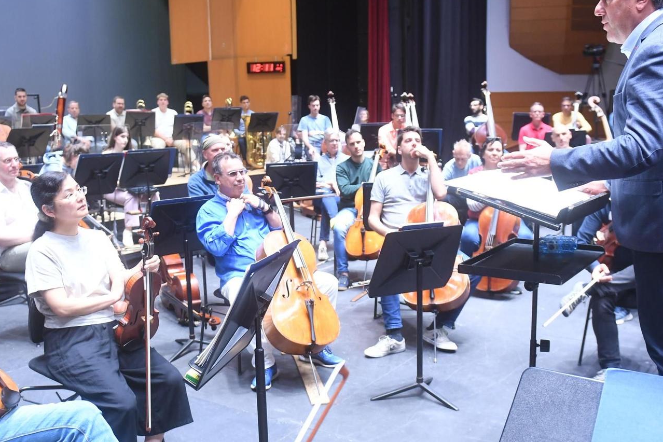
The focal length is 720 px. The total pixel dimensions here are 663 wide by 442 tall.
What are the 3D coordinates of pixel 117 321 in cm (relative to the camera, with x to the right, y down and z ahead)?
(-97, 46, 327)

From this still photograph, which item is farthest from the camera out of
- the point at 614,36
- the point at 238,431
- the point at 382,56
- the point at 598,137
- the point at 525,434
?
the point at 382,56

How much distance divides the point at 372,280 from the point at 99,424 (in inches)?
74.6

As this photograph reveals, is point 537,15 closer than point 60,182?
No

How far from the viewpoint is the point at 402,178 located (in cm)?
529

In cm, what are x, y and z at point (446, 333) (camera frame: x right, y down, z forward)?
(78, 77, 485)

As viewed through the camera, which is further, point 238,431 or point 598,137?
point 598,137

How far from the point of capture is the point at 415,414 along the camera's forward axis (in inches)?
151

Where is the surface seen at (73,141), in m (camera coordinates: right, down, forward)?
(-2.49, -0.77, 7.04)

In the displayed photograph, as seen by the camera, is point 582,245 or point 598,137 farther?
point 598,137

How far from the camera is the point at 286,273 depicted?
4.17 metres

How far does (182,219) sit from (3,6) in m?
10.3

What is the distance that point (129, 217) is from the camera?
25.4 feet

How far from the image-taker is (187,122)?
10.2 meters

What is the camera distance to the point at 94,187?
20.6ft

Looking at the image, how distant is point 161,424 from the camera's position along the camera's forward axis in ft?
10.8

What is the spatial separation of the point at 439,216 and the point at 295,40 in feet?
30.9

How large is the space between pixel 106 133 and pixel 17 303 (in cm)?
429

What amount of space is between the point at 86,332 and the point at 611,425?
227cm

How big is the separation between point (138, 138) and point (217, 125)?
158 centimetres

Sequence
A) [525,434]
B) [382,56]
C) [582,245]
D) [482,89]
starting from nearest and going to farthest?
[525,434]
[582,245]
[482,89]
[382,56]

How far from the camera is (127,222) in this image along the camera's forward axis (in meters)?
7.66

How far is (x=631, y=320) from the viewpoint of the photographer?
5.32 m
